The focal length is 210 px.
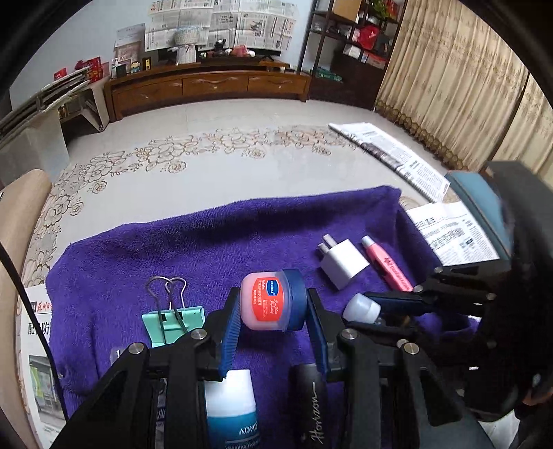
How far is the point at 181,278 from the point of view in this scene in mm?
152

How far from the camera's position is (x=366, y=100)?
2004mm

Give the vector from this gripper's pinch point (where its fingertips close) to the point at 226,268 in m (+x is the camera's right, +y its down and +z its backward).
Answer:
(-0.037, -0.013, -0.034)

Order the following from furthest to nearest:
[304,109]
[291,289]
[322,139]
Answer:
1. [304,109]
2. [322,139]
3. [291,289]

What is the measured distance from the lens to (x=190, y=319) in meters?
0.12

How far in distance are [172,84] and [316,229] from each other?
1800 mm

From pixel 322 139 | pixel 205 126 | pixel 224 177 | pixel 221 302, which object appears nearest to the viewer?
pixel 221 302

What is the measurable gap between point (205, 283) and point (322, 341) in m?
0.11

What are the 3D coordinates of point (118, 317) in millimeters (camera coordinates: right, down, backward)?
(-117, 58, -122)

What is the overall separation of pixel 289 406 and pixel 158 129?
1529 millimetres

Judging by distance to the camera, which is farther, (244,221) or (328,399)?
(244,221)

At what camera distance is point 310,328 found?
0.10 m

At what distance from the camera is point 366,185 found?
0.910 feet

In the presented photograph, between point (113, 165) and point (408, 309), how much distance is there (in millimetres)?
386

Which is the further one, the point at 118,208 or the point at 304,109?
the point at 304,109

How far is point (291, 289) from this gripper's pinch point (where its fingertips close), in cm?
2.7

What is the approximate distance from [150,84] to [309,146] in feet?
5.54

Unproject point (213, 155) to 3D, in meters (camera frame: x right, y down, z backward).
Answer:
(-0.082, -0.116, -0.264)

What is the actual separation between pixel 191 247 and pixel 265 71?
192.7 cm

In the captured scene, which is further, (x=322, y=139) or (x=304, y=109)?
(x=304, y=109)

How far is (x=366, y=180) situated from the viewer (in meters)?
0.28

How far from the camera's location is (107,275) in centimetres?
13.0

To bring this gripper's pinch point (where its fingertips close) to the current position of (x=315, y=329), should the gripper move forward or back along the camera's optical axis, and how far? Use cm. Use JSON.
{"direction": "back", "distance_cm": 4.5}

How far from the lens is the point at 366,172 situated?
0.985 ft

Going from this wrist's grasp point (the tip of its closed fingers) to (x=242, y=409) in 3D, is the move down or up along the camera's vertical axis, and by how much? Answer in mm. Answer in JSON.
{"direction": "down", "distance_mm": 51}

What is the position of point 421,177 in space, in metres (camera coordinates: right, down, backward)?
(0.297, -0.125, -0.335)

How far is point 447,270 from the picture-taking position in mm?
128
